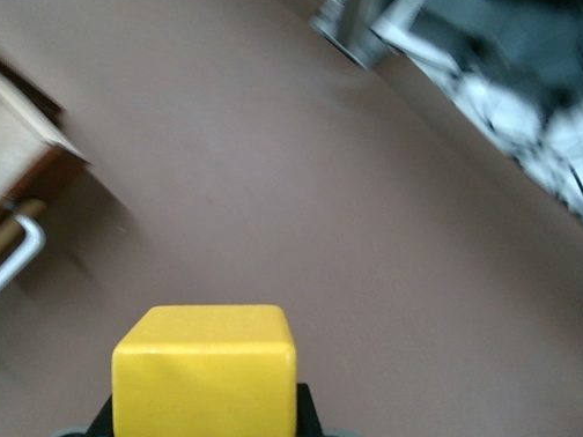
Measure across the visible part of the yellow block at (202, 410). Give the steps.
Actual size ≈ 4.9 cm
Edge pixels: (113, 410), (295, 410)
Size in the image = 295 − 113 = 182 px
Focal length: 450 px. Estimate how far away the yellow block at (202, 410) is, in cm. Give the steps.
Depth = focal length × actual size / size in the image = 450 × 4.9 / 182 = 12.1 cm
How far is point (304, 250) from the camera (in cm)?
56.9
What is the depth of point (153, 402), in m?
0.12
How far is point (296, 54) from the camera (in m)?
0.59
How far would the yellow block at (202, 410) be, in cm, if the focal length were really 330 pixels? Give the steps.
Depth = focal length × actual size / size in the image = 330 × 4.9 / 182 = 8.9 cm
